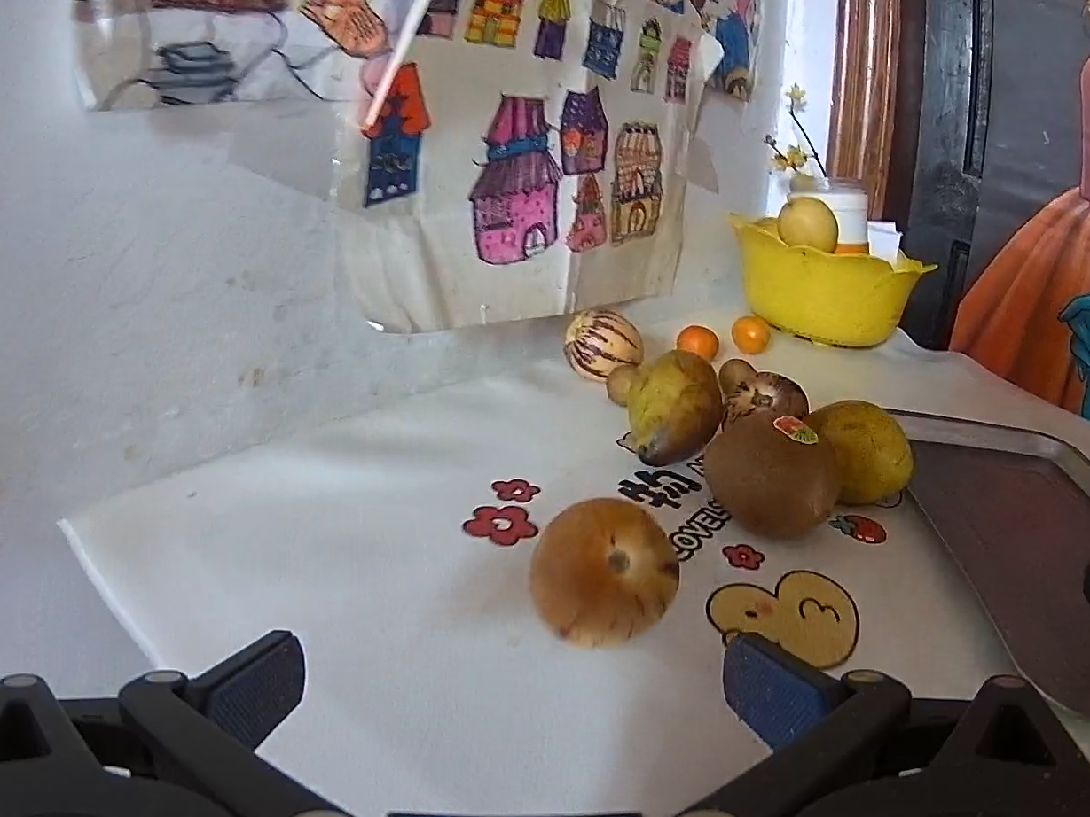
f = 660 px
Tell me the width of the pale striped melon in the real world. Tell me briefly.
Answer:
About 5.0 cm.
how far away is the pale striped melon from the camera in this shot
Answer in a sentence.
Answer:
The depth is 41.9 cm.
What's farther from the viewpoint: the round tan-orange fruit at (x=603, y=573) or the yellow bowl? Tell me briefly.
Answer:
Probably the yellow bowl.
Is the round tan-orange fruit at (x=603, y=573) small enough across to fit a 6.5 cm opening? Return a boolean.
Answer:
True
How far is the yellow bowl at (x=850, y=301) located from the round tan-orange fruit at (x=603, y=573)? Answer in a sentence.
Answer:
My estimate is 47.5 cm.
